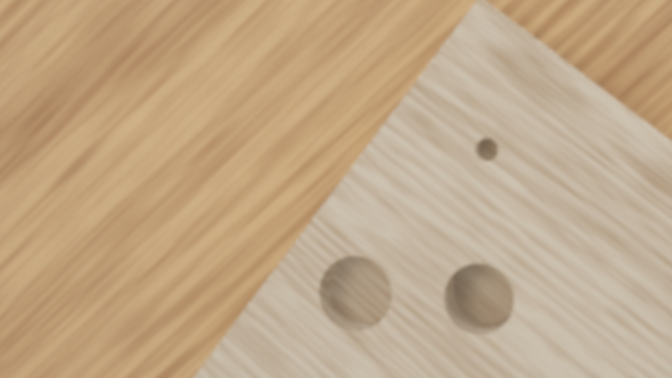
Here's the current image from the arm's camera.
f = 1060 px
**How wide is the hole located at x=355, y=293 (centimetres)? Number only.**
2

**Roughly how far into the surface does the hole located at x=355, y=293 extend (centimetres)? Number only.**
1

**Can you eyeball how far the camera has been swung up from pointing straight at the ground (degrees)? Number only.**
17

